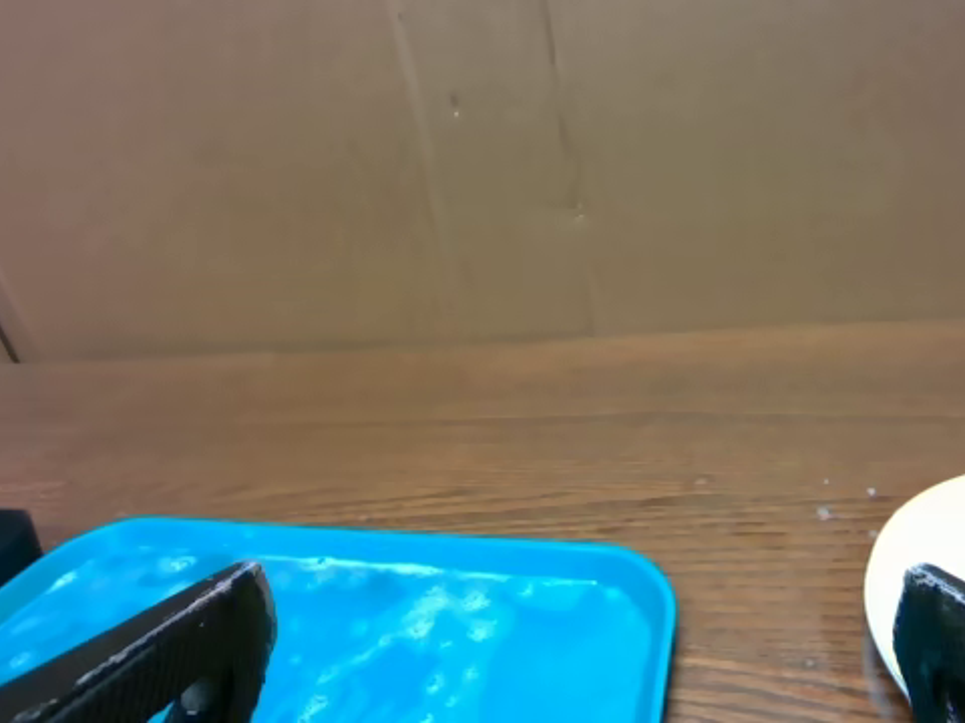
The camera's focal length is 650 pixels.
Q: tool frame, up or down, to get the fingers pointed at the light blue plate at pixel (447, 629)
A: In the gripper frame, pointing straight at the light blue plate at pixel (447, 629) requires the gripper to move down.
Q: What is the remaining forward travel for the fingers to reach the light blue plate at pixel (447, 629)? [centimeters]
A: The light blue plate at pixel (447, 629): 17.0 centimeters.
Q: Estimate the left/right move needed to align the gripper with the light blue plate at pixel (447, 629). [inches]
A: For the light blue plate at pixel (447, 629): 2.7 inches to the left.
